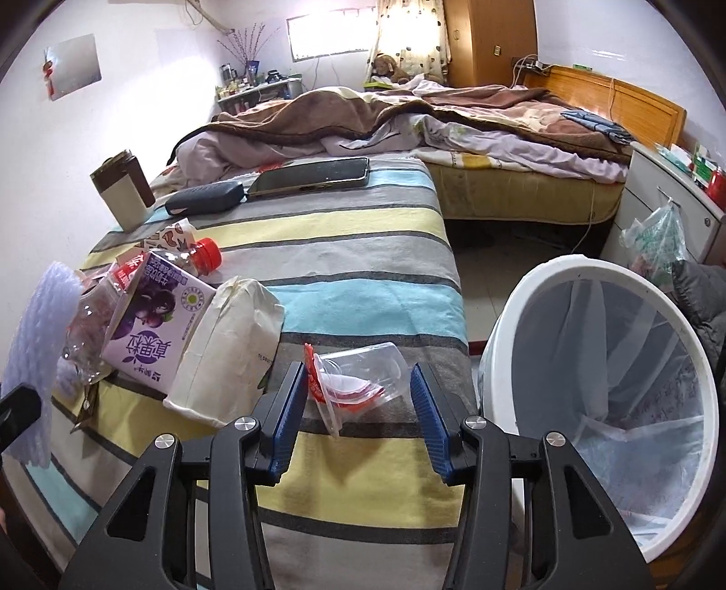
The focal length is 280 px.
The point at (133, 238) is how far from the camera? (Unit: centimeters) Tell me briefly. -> Looks like 32.7 cm.
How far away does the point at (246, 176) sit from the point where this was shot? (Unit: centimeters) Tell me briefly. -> About 38.0 cm from the camera.
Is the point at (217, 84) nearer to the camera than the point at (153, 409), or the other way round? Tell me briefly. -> The point at (153, 409).
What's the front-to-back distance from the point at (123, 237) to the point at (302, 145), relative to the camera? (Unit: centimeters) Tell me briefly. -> 39.9 cm more distance.
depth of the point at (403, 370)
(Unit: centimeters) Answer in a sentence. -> It's 13.7 cm away.
